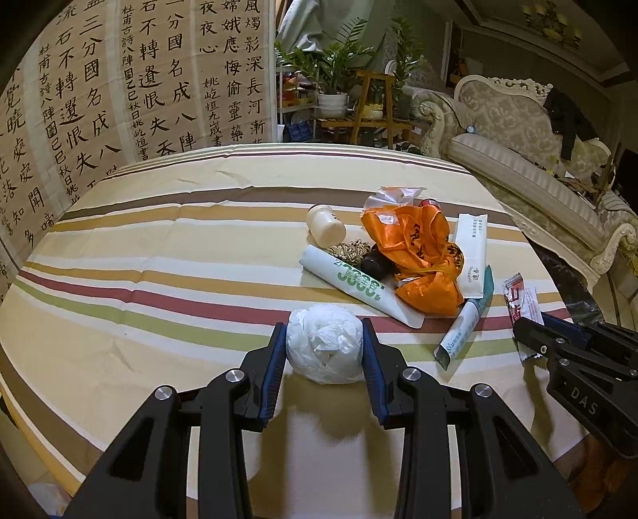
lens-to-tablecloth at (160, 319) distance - 141 mm.
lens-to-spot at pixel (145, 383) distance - 109 mm.
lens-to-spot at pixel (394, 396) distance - 69 mm.
